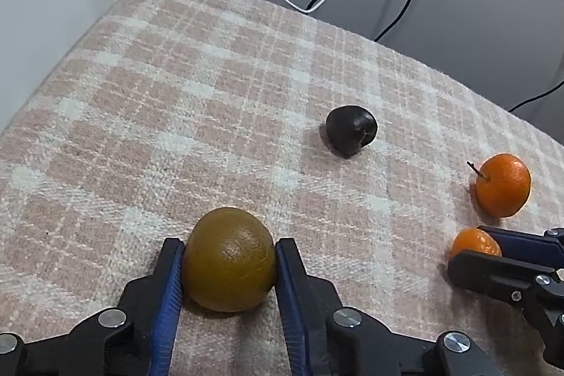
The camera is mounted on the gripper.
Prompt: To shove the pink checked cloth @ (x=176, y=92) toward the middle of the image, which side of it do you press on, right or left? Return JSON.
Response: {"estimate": "left"}

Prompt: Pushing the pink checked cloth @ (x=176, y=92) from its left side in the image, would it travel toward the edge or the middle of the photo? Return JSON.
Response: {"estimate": "the middle"}

